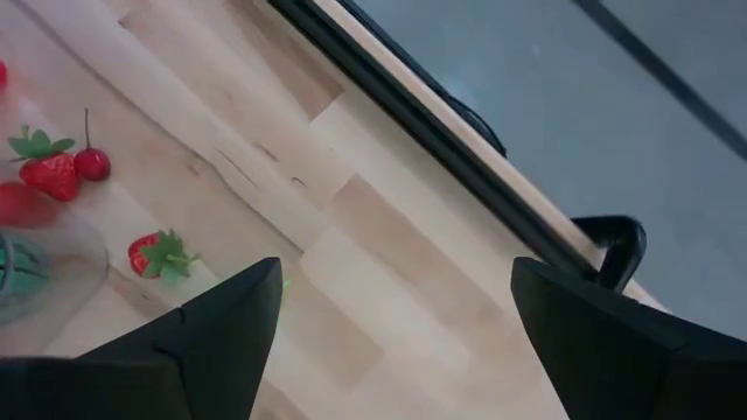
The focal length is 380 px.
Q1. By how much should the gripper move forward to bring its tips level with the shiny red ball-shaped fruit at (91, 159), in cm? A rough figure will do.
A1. 16cm

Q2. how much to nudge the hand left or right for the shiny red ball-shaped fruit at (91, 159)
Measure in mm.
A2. left 209mm

